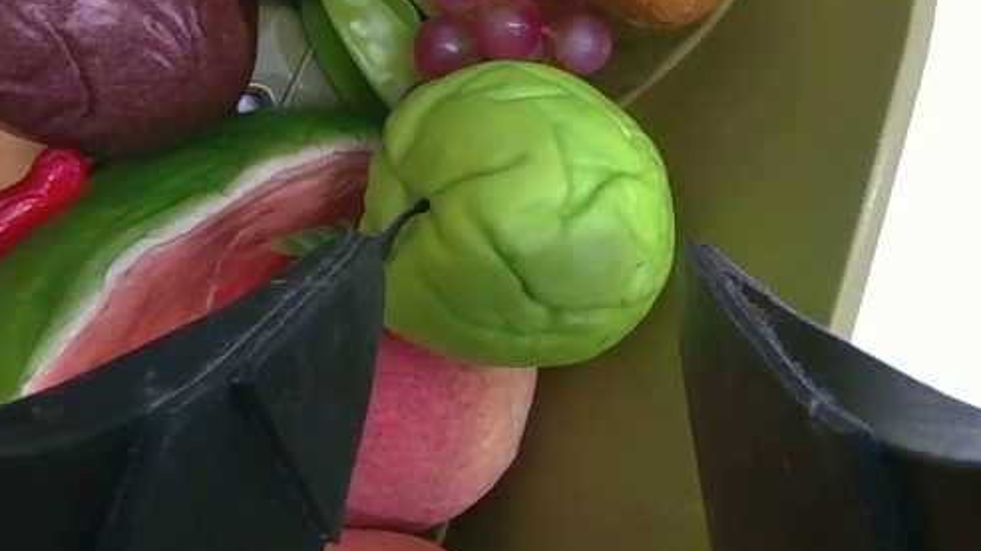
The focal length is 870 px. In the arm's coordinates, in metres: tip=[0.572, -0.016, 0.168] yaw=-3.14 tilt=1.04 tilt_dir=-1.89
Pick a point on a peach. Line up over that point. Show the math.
Peach: pixel (442, 428)
Going straight down, the gripper lands at: (498, 252)
Gap right in the picture ≈ 0.004 m
Gap up in the picture ≈ -0.040 m
Picture right, in the arm's axes = (cos(yaw), sin(yaw)) = (cos(-3.14), sin(-3.14)) = (-1.000, -0.002)
Picture up, in the arm's axes = (-sin(yaw), cos(yaw)) = (0.002, -1.000)
Move = gap right × picture right + gap up × picture up = 0.004 × (-1.000, -0.002) + (-0.040) × (0.002, -1.000) = (-0.004, 0.040) m
Goal = tip + move = (0.572, -0.016) + (-0.004, 0.040) = (0.568, 0.024) m
Distance to move = √((-0.004)² + 0.040²) = 0.040 m
Lined up before moving (within 0.02 m)? 0.040 ≥ 0.02, so no
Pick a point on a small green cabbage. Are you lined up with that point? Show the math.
Small green cabbage: pixel (536, 211)
Going straight down, the gripper lands at: (498, 252)
Gap right in the picture ≈ 0.006 m
Gap up in the picture ≈ 0.008 m
Picture right, in the arm's axes = (cos(yaw), sin(yaw)) = (cos(-3.14), sin(-3.14)) = (-1.000, -0.002)
Picture up, in the arm's axes = (-sin(yaw), cos(yaw)) = (0.002, -1.000)
Move = gap right × picture right + gap up × picture up = 0.006 × (-1.000, -0.002) + 0.008 × (0.002, -1.000) = (-0.006, -0.008) m
Goal = tip + move = (0.572, -0.016) + (-0.006, -0.008) = (0.566, -0.024) m
Distance to move = √((-0.006)² + (-0.008)²) = 0.010 m
Lined up (within 0.02 m)? 0.010 < 0.02, so yes
